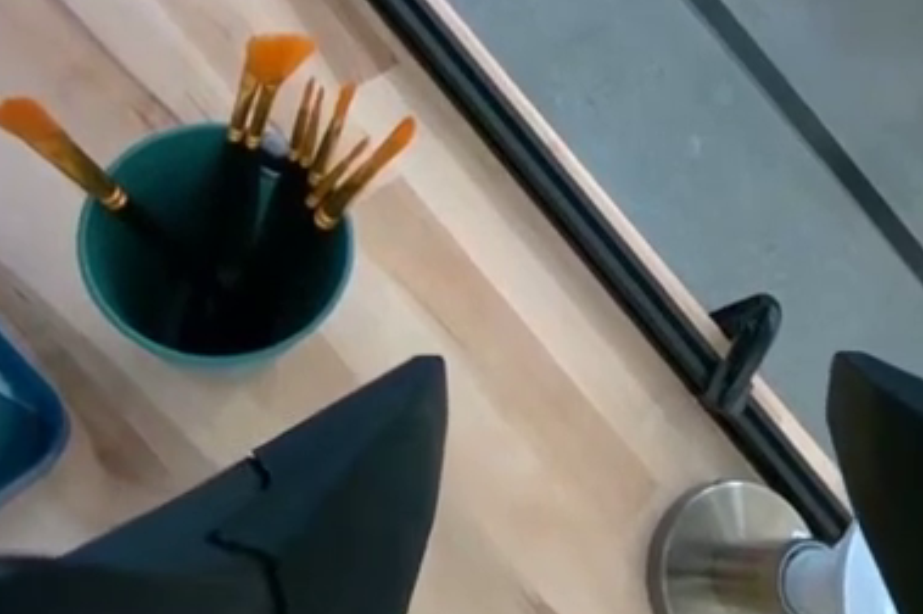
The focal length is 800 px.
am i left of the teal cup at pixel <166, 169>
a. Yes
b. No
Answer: b
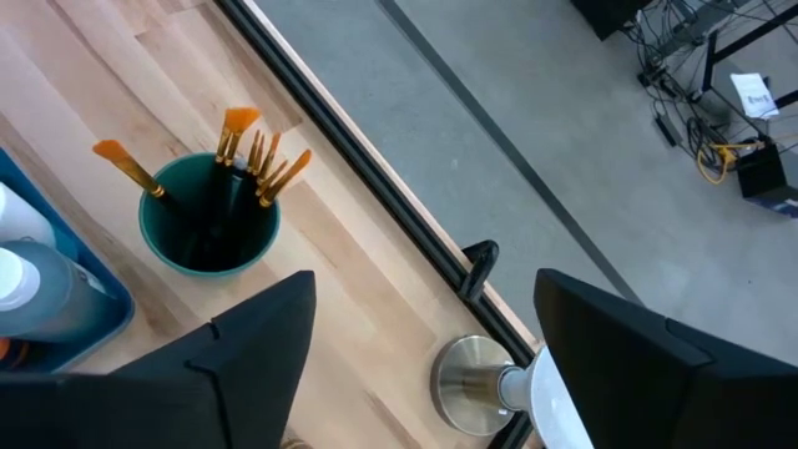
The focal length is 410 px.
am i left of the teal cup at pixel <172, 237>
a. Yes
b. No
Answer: b
